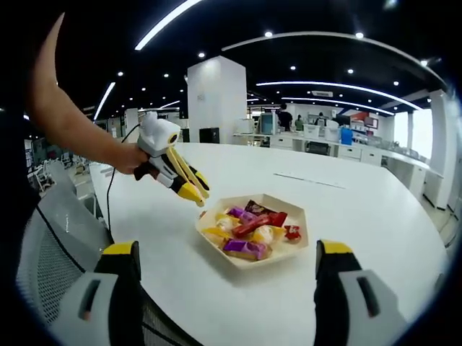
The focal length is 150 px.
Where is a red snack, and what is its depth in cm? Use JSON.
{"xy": [241, 231], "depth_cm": 25.2}
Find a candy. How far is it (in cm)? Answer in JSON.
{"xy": [234, 248], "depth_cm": 22.3}
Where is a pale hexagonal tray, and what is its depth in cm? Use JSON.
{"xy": [283, 249], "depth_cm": 22.5}
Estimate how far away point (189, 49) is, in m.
2.366
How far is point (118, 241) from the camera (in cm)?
23.4
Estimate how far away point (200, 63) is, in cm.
277.5
